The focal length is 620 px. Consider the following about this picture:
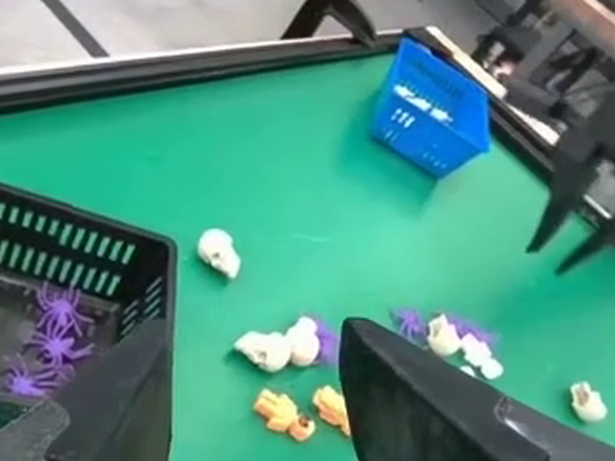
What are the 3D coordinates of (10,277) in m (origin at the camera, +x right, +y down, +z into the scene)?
(-0.160, 0.025, 0.312)

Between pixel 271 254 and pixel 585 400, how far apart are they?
0.896 feet

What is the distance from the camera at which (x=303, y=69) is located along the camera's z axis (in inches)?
26.37

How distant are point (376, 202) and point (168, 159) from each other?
0.203 m

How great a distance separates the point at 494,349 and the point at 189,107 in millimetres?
315

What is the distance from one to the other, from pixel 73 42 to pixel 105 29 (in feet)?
0.485

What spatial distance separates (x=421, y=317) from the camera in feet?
1.636

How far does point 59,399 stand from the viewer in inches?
2.78

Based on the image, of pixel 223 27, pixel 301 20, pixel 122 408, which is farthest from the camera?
pixel 223 27

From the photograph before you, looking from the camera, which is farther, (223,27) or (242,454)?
(223,27)

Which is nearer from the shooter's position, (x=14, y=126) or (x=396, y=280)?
(x=14, y=126)

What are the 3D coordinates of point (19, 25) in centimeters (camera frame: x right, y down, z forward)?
(-86.1, -61.9, 174.2)

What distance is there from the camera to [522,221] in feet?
2.321

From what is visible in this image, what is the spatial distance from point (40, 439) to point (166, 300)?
0.240m

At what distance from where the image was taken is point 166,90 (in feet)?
1.671

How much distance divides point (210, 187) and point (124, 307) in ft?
0.496

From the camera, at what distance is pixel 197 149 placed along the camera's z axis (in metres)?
0.480

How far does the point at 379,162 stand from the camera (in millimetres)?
623

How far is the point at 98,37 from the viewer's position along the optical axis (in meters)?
1.880

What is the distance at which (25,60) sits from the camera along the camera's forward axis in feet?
5.419

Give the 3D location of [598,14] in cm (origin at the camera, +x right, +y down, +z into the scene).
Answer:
(78.2, -59.1, 185.1)

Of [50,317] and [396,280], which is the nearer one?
[50,317]

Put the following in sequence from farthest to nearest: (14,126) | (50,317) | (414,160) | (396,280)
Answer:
(414,160) > (396,280) > (14,126) > (50,317)
